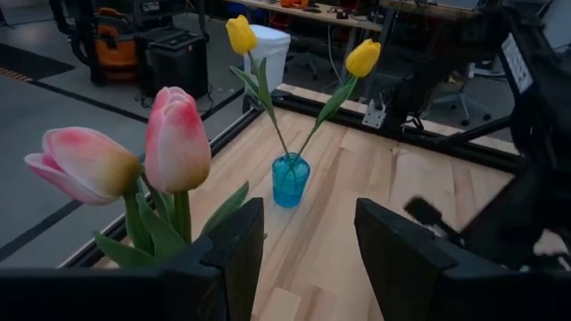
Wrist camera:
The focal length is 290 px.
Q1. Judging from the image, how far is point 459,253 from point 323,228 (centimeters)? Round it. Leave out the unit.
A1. 47

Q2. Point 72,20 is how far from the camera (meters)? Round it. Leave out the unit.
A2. 3.22

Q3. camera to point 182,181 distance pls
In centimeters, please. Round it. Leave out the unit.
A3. 14

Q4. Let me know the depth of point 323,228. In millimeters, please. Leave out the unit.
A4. 519

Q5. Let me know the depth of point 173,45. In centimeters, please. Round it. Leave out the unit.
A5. 221

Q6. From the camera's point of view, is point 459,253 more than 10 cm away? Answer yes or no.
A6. no

